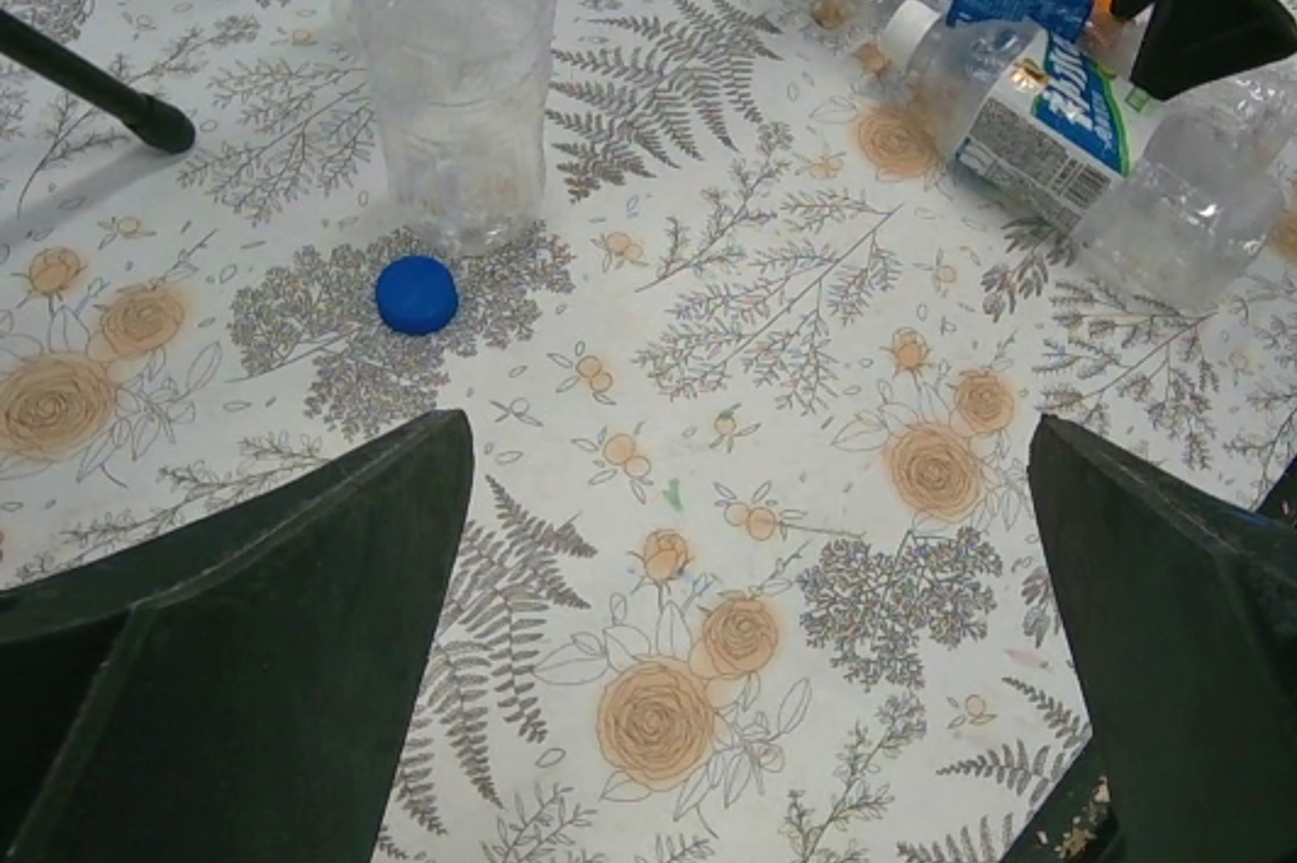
Operator: The blue cap at [415, 291]: which way does the white cap at [913, 20] have to move to get there, right or left?
[a] left
[b] right
Robot: [a]
Operator: can you tell me if the white cap at [913, 20] is down or up from the blue cap at [415, 291] in the picture?
[a] down
[b] up
Robot: [b]
Operator: Would you say the blue cap at [415, 291] is narrower than 5.3 cm?
[a] Yes
[b] No
Robot: [a]
